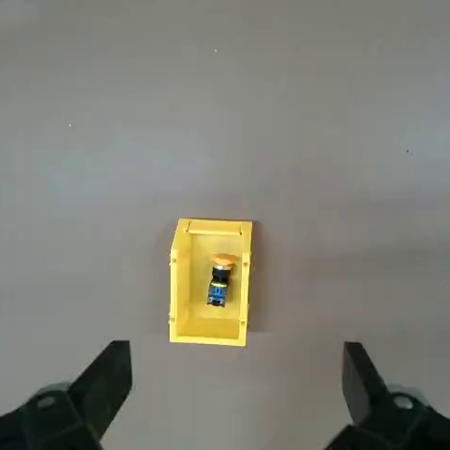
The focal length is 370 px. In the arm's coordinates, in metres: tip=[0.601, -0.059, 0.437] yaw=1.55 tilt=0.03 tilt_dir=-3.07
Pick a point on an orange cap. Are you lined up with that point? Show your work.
Orange cap: at (224, 260)
Spot straight below the gripper: (258, 234)
Gap right in the picture ≈ -0.054 m
Gap up in the picture ≈ -0.038 m
Picture right, in the arm's axes = (cos(yaw), sin(yaw)) = (cos(1.55), sin(1.55)) = (0.021, 1.000)
Picture up, in the arm's axes = (-sin(yaw), cos(yaw)) = (-1.000, 0.021)
Move = gap right × picture right + gap up × picture up = -0.054 × (0.021, 1.000) + (-0.038) × (-1.000, 0.021) = (0.037, -0.055) m
Goal = tip + move = (0.601, -0.059) + (0.037, -0.055) = (0.638, -0.114) m
Length of the move = √(0.037² + (-0.055)²) = 0.066 m
Lined up (within 0.02 m)? 0.066 ≥ 0.02, so no
